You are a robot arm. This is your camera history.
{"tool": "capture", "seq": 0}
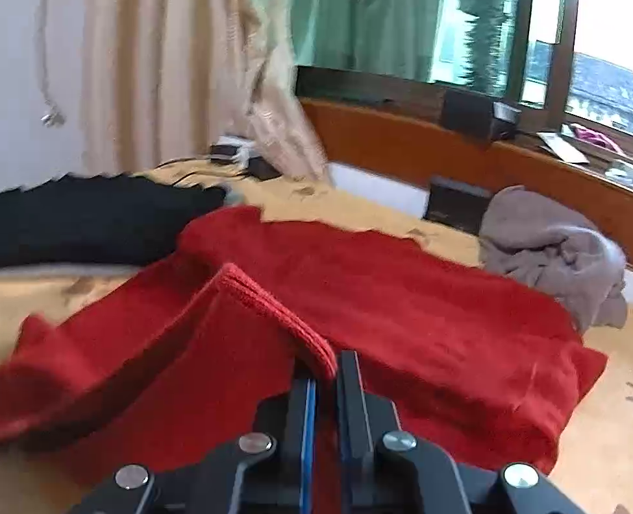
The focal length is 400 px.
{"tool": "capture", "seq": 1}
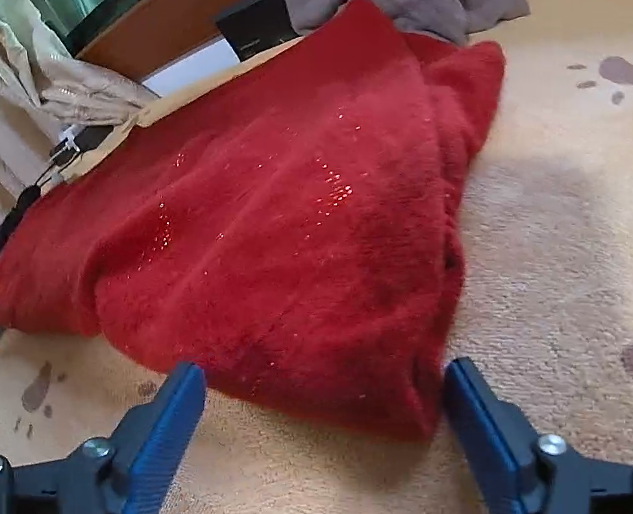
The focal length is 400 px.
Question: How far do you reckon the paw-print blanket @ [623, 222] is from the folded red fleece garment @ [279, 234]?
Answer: 13.7 centimetres

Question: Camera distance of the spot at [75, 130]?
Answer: 62.4 centimetres

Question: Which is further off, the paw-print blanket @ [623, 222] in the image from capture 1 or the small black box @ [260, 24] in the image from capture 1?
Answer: the small black box

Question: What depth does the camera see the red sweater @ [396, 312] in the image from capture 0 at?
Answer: 38.8 centimetres

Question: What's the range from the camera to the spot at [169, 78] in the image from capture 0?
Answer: 85.0 centimetres

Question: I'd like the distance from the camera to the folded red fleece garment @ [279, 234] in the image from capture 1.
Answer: 15.2 centimetres

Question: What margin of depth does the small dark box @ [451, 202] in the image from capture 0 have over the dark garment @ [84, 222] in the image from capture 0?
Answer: 16.5 centimetres

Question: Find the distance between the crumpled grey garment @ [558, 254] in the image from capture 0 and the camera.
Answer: 44.5 centimetres

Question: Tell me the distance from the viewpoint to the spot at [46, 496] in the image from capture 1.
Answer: 5.6 centimetres

